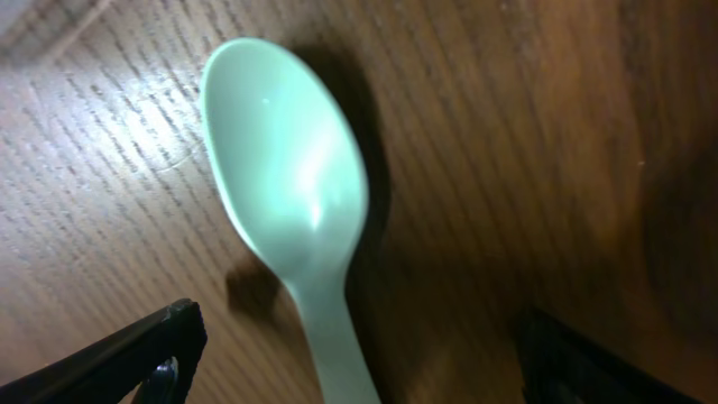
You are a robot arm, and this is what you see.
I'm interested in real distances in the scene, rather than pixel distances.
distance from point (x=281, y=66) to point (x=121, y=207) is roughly 2.5 in
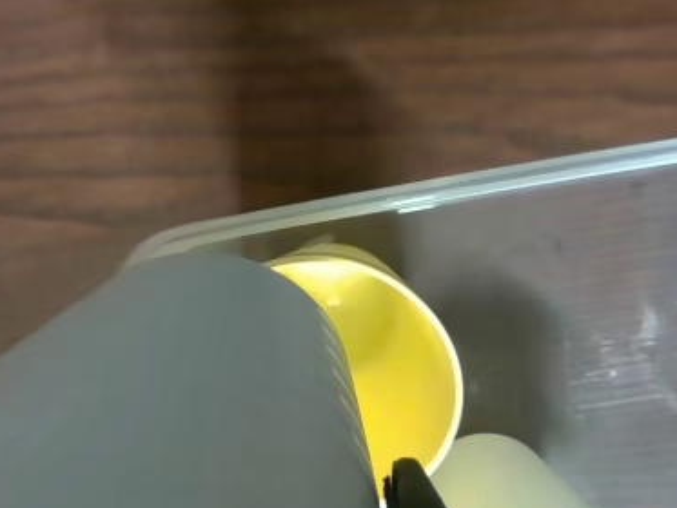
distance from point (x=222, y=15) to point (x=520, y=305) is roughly 6.4 in
